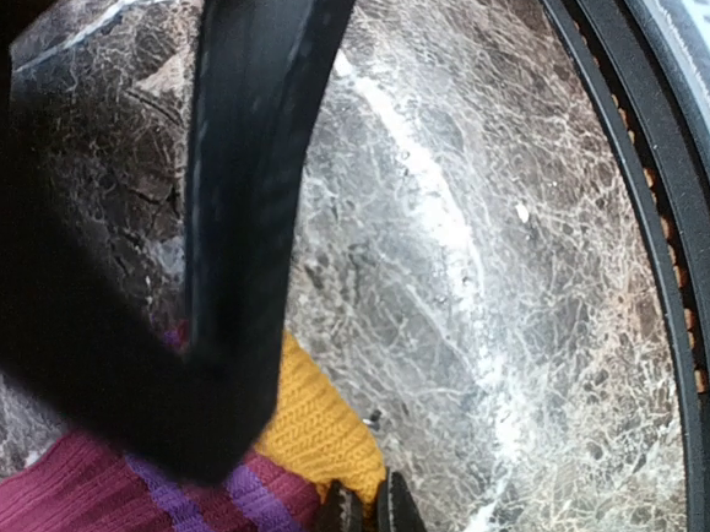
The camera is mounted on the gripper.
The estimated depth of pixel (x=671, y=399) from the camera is 0.108 m.
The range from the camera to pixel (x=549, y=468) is 0.102 m.
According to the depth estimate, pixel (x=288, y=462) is 0.088 m from the camera.
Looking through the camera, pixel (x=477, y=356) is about 0.104 m away.
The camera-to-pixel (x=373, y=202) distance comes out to 0.105 m.
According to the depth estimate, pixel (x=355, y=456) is 0.086 m from the camera.
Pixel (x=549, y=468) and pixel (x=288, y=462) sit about 0.074 m from each other.
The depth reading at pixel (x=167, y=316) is 0.098 m.
